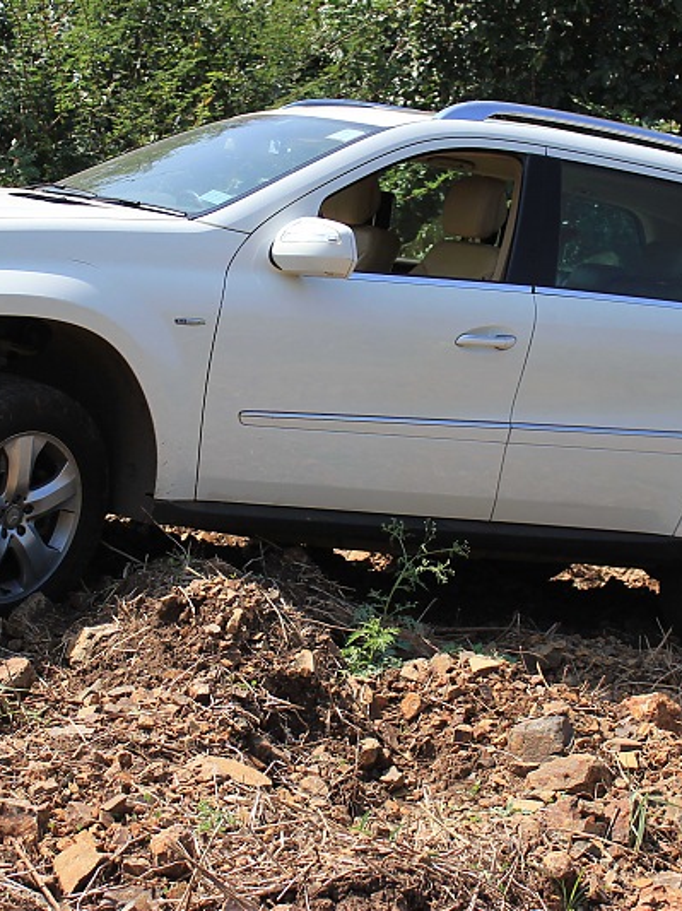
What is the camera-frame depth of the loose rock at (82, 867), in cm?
356.6
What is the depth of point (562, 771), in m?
4.562
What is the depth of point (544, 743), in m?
4.746
